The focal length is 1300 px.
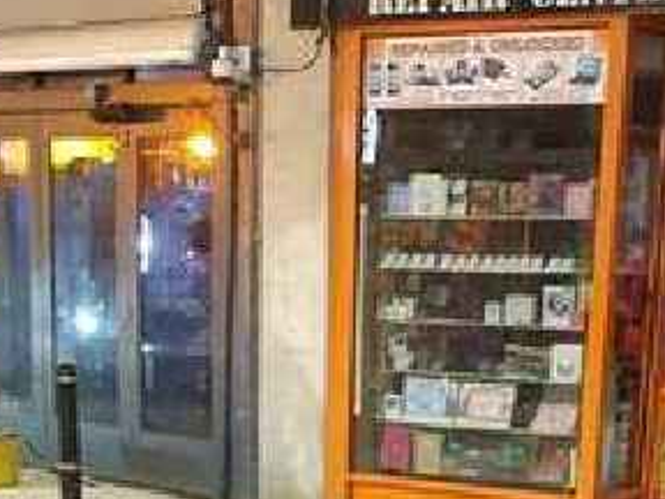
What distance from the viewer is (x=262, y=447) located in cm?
828

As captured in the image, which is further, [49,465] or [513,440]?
[49,465]

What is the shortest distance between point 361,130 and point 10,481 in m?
3.46

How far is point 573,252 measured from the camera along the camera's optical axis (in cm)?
756

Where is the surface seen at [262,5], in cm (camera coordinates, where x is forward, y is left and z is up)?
(815, 43, 149)

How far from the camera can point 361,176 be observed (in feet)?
26.2

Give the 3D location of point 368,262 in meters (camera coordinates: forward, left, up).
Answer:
(8.04, -0.22, -0.08)

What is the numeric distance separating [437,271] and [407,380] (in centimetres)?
71

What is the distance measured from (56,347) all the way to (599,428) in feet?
13.8

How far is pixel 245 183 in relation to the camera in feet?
27.1

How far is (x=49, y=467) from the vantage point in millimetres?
9578

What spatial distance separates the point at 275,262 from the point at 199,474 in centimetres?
163

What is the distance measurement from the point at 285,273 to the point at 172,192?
1224mm

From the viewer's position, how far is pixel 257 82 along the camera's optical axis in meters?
8.18

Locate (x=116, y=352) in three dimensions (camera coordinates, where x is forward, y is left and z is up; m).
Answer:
(9.30, 1.55, -0.74)

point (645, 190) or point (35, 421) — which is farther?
point (35, 421)

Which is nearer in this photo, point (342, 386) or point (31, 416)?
point (342, 386)

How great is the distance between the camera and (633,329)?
7.64m

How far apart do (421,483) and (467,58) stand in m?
2.55

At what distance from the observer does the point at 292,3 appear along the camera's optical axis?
7988 millimetres

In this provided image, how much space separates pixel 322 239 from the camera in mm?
8006
